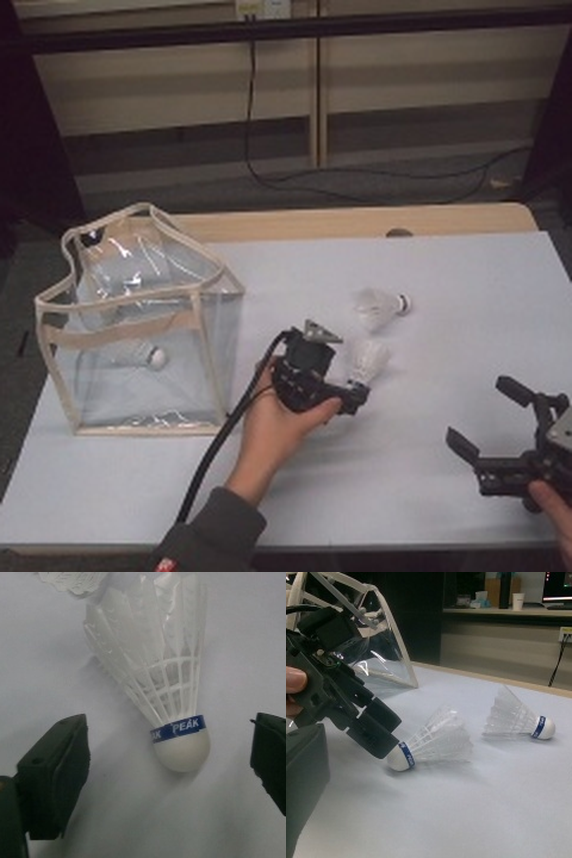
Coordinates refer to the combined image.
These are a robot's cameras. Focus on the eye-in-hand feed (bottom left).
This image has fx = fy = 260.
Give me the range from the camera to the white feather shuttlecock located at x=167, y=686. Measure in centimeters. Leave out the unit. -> 11.1
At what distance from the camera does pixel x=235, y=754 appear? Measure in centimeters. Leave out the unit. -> 13.8
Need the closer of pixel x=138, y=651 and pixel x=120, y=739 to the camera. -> pixel x=138, y=651
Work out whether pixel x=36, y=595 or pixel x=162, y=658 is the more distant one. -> pixel x=36, y=595
